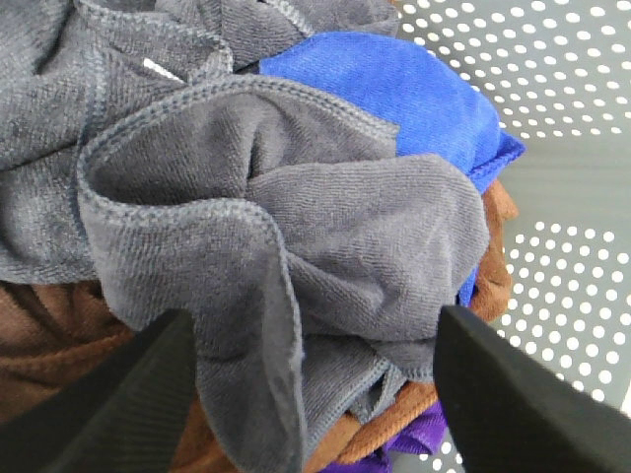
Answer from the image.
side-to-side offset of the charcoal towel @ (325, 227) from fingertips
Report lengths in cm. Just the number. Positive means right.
0.6
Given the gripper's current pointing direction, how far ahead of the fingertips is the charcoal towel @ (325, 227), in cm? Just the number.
7.7
